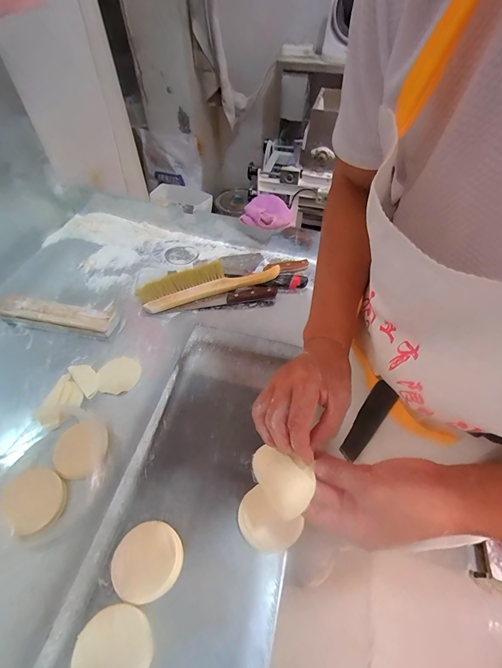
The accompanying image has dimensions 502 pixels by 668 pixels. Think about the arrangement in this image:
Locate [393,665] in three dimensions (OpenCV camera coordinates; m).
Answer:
(0.461, 1.071, 0.971)

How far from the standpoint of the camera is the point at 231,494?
1.561 feet

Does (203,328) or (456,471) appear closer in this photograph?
(456,471)

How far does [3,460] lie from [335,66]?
83.93 inches

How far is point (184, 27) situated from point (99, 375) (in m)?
1.861

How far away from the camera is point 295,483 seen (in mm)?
337

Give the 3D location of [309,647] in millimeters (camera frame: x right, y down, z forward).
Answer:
(193, 1040, 997)

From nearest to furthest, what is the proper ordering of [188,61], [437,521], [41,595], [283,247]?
[437,521]
[41,595]
[283,247]
[188,61]

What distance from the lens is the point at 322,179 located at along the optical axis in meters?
1.457

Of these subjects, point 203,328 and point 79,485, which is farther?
point 203,328

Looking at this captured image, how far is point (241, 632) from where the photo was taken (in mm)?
379

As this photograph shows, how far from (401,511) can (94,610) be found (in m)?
0.407

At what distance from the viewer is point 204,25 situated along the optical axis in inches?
59.31

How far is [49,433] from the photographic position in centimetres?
53.4

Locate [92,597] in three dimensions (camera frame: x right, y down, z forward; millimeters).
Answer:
(-208, 346, 395)

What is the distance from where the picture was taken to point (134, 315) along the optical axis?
0.735 m

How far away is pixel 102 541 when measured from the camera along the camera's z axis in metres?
0.433

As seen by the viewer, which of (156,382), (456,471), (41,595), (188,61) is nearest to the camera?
(456,471)

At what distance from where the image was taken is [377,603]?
107.1 cm

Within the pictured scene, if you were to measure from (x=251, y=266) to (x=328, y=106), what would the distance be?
3.698ft

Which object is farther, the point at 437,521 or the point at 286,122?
the point at 286,122

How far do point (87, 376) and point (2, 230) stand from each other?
72.4cm

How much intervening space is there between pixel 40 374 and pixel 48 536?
0.312m
